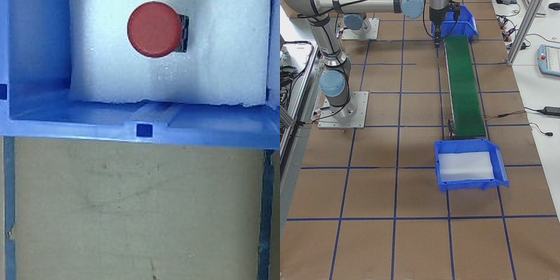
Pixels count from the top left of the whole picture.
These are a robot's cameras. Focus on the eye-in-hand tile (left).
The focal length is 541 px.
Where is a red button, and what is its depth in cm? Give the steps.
Pixel: (155, 29)
Endpoints: (127, 29), (186, 29)
Size in pixels = 186 − 127 = 59 px
Actual size ≈ 4.0 cm
Distance from the camera = focal length × actual size ÷ size in pixels = 541 × 4.0 ÷ 59 = 36.7 cm
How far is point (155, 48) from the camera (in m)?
0.37
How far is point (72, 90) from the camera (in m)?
0.46
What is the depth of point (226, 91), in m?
0.46
